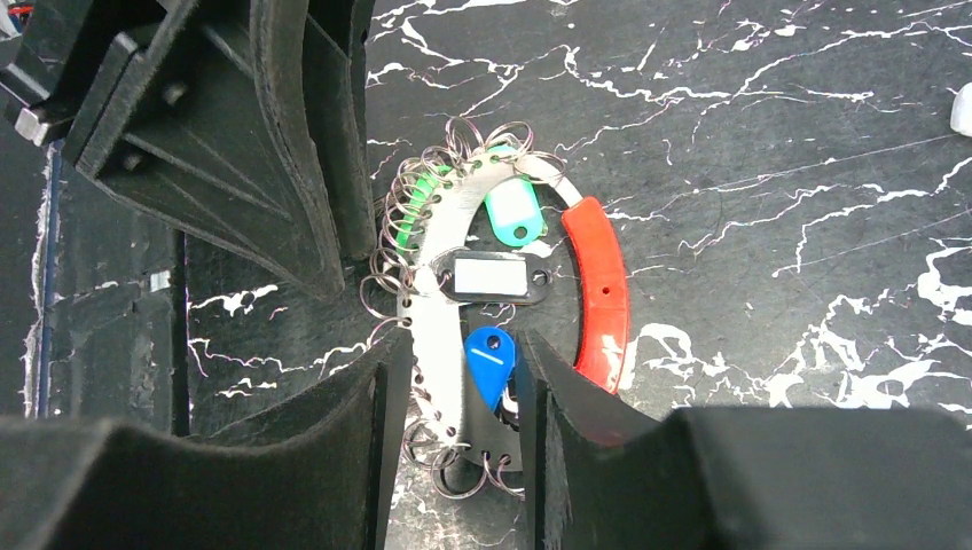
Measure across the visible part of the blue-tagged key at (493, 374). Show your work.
Real span ≈ 3.1 cm
Opposite edges: (486, 326), (498, 403)
Span in the image = √((498 - 486)² + (403 - 326)²) = 78 px
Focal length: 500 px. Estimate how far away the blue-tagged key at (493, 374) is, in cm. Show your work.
Distance from the camera = focal length × real span / span in the image = 500 × 3.1 / 78 = 19.9 cm
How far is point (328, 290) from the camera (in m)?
0.174
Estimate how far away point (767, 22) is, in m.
0.236
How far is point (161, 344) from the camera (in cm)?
22.9
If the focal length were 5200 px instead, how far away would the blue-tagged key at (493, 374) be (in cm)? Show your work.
Distance from the camera = focal length × real span / span in the image = 5200 × 3.1 / 78 = 206.7 cm
